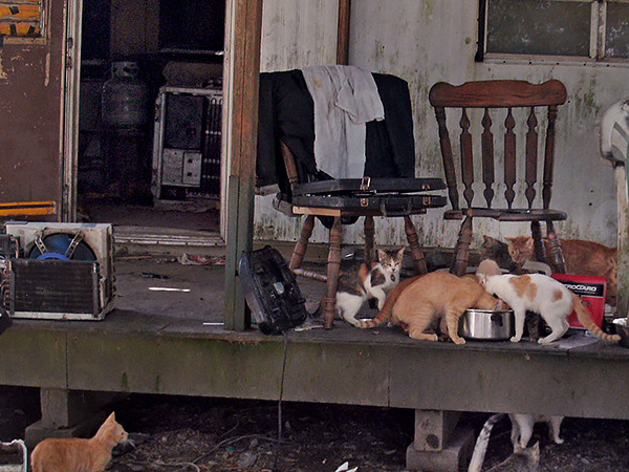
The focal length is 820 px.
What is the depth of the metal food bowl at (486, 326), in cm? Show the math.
Edges: (458, 324), (514, 325)
Physical size ≈ 24.0 cm
Size in pixels = sqrt((514 - 458)^2 + (325 - 324)^2) = 56 px
Depth = focal length * physical size / size in pixels = 820 * 24.0 / 56 = 351.4 cm
